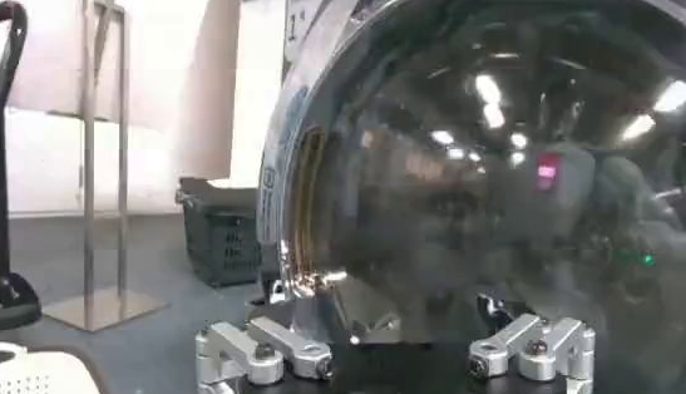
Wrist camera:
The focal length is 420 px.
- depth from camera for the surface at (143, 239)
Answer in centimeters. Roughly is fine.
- 241cm
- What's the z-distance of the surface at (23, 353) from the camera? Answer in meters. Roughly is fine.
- 0.75m
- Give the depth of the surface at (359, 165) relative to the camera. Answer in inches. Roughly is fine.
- 19in
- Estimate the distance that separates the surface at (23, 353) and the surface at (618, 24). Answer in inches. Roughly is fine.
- 38in
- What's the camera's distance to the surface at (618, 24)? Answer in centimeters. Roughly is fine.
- 28cm
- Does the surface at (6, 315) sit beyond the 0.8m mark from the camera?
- yes
